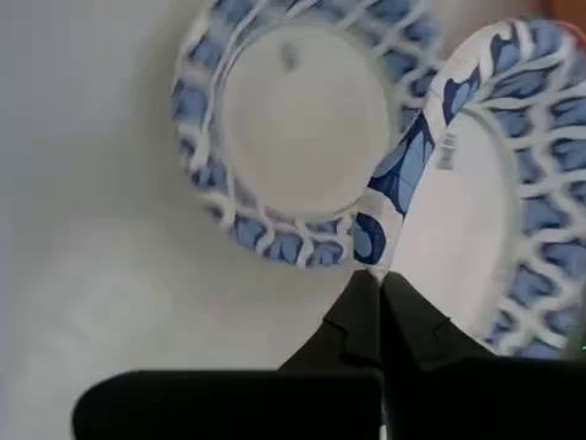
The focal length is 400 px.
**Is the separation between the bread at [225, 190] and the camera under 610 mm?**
no bread in this image

